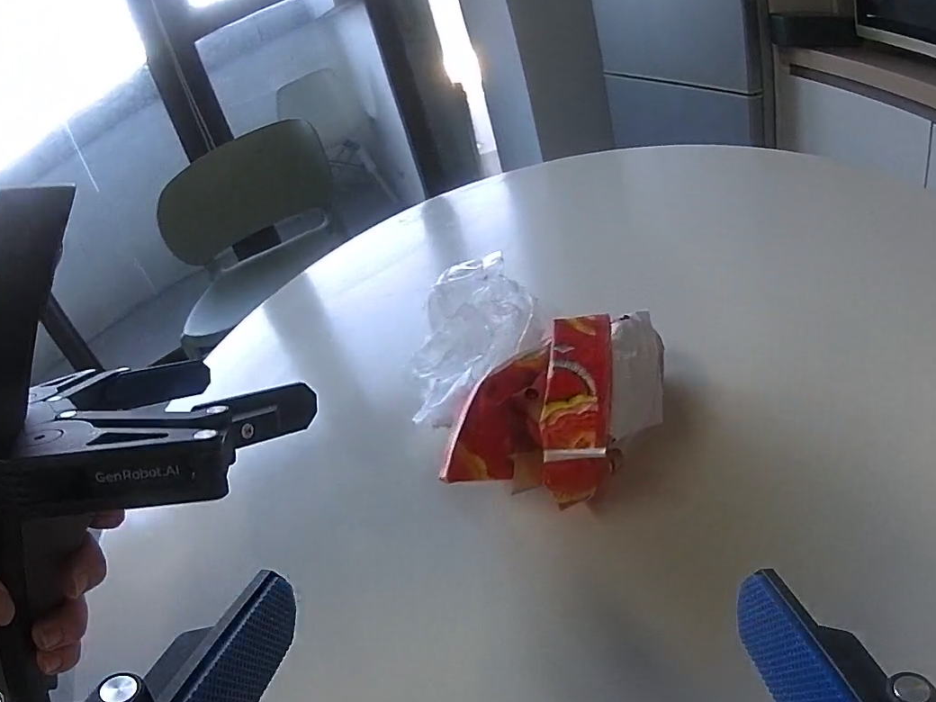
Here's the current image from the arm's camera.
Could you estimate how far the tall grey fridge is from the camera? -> The photo places the tall grey fridge at a depth of 94.5 cm.
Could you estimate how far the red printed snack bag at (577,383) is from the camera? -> The photo places the red printed snack bag at (577,383) at a depth of 21.4 cm.
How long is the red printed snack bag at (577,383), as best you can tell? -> The longest side of the red printed snack bag at (577,383) is approximately 7.7 cm.
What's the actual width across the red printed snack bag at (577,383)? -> The red printed snack bag at (577,383) measures 2.6 cm across.
